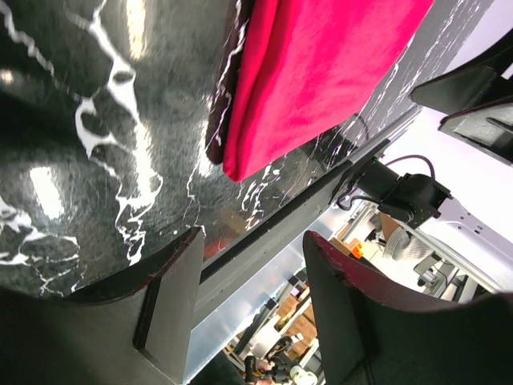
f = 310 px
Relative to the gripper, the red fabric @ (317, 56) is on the right.
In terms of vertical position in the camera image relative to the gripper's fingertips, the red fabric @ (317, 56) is further up.
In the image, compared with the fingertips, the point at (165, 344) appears lower.
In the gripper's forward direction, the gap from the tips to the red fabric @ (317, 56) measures 9 cm.
